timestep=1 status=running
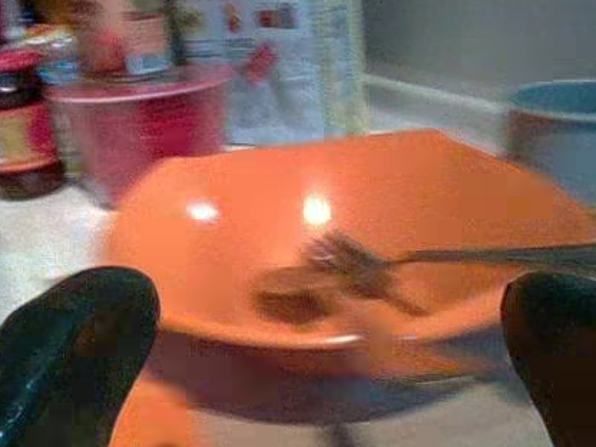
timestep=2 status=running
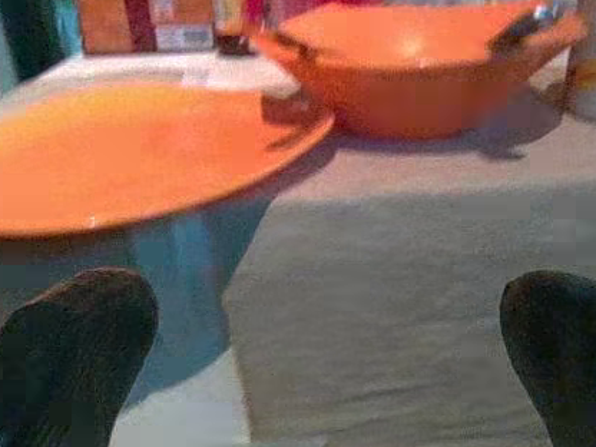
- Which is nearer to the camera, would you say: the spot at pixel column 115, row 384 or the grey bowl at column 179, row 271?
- The spot at pixel column 115, row 384.
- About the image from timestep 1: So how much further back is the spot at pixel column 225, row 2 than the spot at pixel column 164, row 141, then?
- Roughly 3.0in.
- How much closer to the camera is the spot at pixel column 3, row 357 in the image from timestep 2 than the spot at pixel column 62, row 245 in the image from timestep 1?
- 11.7in.
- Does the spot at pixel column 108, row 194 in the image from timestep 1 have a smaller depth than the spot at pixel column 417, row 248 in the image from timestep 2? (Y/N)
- N.
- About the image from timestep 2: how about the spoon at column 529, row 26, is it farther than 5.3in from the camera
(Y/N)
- Y.
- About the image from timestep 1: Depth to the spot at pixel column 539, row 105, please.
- Roughly 12.2in.
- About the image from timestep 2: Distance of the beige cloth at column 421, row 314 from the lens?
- Roughly 12.0in.
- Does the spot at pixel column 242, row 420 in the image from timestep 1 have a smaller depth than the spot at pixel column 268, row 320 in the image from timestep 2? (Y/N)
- Y.
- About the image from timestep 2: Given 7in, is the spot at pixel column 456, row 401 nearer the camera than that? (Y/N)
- N.
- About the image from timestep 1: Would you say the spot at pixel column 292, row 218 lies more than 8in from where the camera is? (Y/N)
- Y.
